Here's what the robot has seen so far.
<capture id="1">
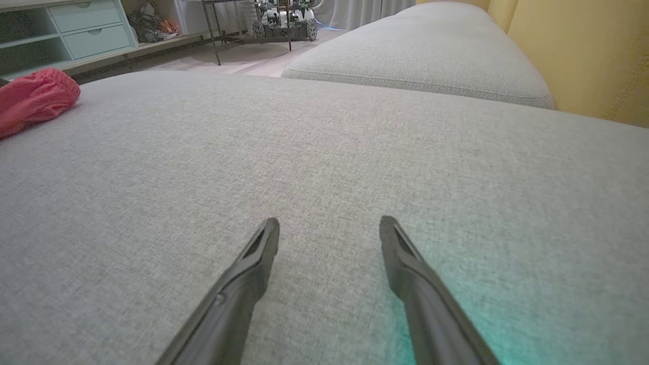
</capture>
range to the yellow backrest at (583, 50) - 0.417 m.
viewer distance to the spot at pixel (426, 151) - 0.160 m.
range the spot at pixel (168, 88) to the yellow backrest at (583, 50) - 0.658 m.
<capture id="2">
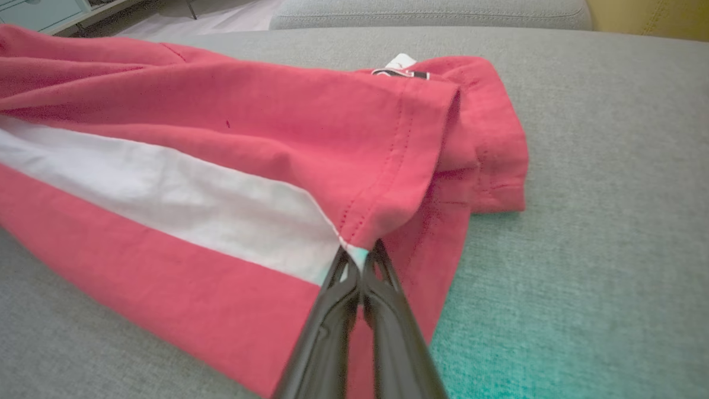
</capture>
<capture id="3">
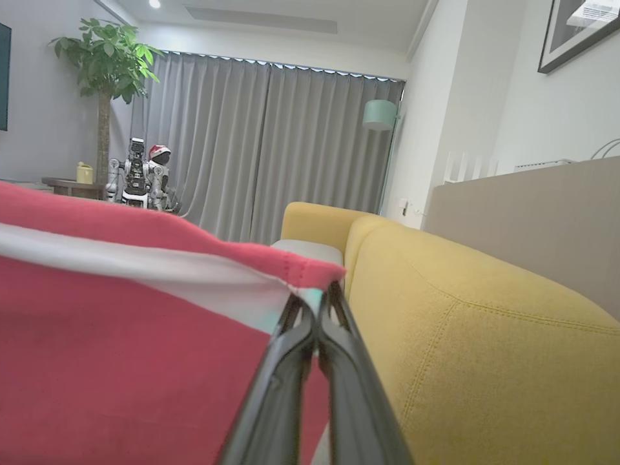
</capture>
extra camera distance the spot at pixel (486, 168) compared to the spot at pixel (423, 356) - 1.221 m.
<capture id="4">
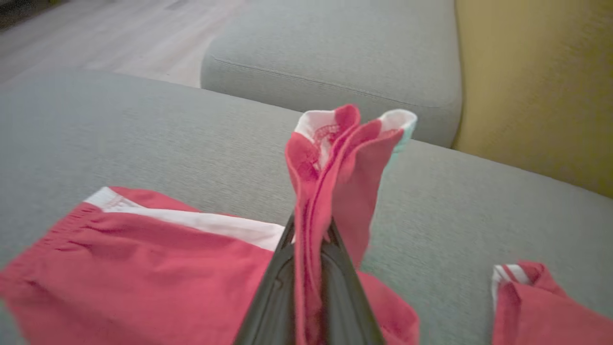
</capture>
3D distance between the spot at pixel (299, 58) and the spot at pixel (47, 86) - 0.454 m.
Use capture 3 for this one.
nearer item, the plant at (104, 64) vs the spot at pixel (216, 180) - The plant at (104, 64).
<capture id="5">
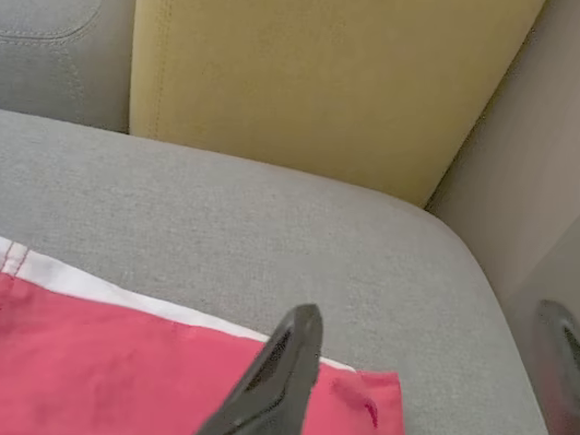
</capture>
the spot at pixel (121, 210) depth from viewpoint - 0.363 m.
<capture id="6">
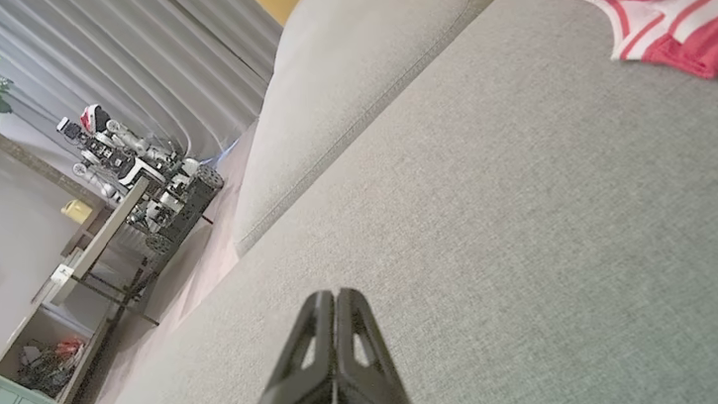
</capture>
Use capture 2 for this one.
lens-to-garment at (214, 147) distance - 0.134 m.
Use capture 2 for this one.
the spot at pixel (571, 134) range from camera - 0.174 m.
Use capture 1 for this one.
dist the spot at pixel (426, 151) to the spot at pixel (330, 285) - 0.106 m.
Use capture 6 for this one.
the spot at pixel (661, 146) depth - 0.216 m.
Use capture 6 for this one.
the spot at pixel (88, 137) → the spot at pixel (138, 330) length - 1.252 m.
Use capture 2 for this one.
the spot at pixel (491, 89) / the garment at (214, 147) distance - 0.153 m.
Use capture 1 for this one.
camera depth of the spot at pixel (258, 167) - 0.155 m.
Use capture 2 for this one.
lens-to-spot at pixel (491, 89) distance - 0.169 m.
